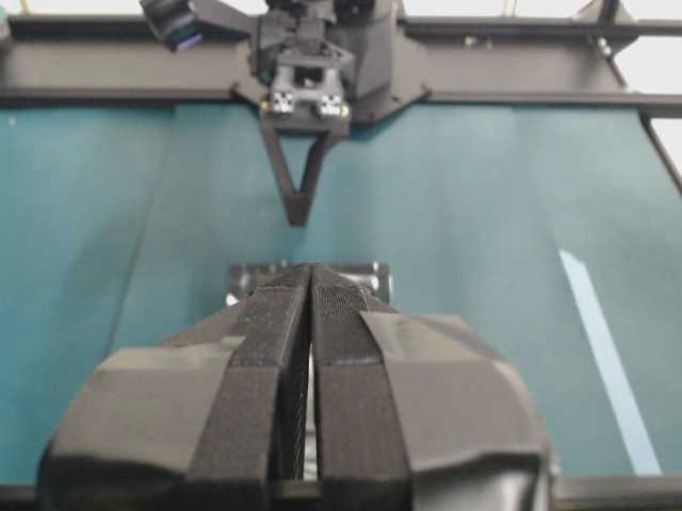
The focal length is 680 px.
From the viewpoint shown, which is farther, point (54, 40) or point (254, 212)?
point (54, 40)

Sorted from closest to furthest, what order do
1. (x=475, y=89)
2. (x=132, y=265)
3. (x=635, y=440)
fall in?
(x=635, y=440) → (x=132, y=265) → (x=475, y=89)

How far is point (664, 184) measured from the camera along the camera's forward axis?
1.953 ft

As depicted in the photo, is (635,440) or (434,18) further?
(434,18)

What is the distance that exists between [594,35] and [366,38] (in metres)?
0.314

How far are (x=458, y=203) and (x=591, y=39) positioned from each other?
1.172ft

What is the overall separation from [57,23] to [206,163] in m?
0.365

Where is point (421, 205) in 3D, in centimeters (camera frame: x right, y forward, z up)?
(7.8, 56.8, 3.8)

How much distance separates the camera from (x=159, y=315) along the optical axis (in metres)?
0.480

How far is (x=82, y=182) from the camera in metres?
0.604

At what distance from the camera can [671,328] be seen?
0.473 metres

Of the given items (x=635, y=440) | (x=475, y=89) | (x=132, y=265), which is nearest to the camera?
(x=635, y=440)

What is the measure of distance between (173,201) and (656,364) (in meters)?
0.392

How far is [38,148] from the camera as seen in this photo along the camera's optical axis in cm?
64.5

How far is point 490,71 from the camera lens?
737 mm

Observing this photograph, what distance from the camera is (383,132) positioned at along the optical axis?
0.652 metres

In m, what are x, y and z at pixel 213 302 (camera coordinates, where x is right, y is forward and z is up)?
(-0.083, 0.489, -0.037)

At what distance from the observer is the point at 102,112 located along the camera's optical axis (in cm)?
69.3

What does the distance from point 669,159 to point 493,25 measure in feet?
0.898

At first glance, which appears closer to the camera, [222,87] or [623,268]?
[623,268]

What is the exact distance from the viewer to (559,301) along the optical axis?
489mm

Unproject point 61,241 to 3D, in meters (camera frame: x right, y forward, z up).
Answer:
(-0.216, 0.546, 0.008)

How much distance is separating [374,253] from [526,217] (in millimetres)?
135
